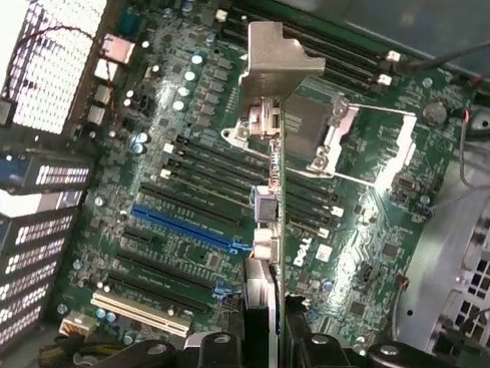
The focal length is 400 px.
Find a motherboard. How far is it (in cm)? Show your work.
Position in the image: (159, 248)
Opposite edges: (80, 129), (415, 247)
Apparent span = √((415 − 80)² + (247 − 129)²) = 355 px
Actual span ≈ 30.2 cm
Distance from the camera = focal length × actual span / apparent span = 400 × 30.2 / 355 = 34.0 cm
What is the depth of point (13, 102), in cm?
20.8
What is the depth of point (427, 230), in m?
0.354
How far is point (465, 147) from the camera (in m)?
0.354
